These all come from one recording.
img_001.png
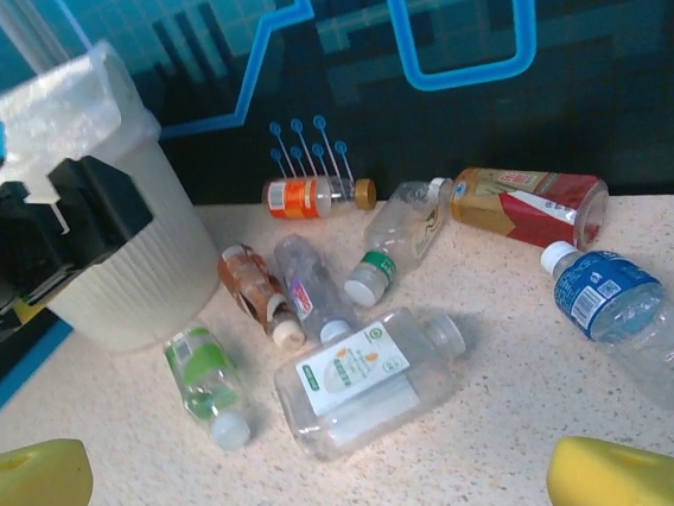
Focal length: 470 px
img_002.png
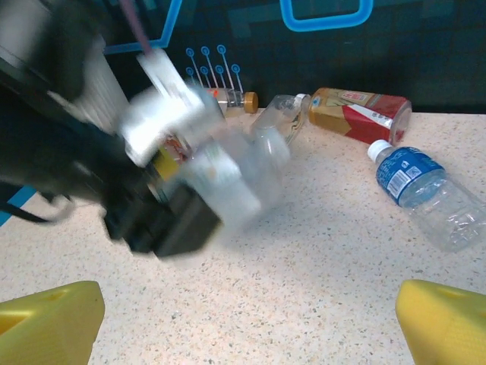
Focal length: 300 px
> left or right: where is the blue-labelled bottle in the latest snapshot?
Right.
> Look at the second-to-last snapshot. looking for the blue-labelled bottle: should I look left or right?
Right.
